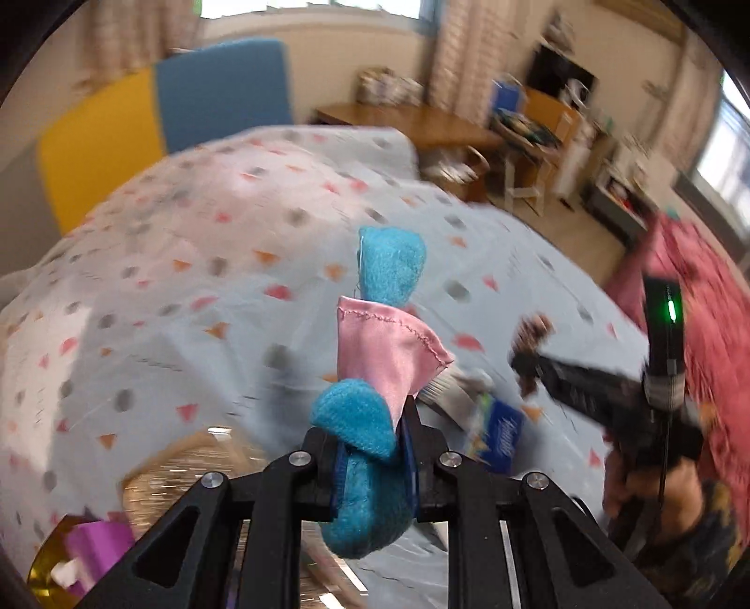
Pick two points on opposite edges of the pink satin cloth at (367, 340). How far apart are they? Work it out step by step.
Physical size: about 4.9 cm
Edge pixels: (337, 314), (422, 387)
Size in pixels = sqrt((422 - 337)^2 + (387 - 314)^2) = 112 px
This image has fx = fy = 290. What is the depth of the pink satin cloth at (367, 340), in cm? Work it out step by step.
Distance = focal length * physical size / size in pixels = 290 * 4.9 / 112 = 12.7 cm
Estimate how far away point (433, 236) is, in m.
0.450
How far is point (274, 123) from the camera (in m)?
0.630
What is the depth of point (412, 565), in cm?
19.4
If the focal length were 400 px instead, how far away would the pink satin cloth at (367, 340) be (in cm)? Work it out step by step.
Distance = focal length * physical size / size in pixels = 400 * 4.9 / 112 = 17.5 cm
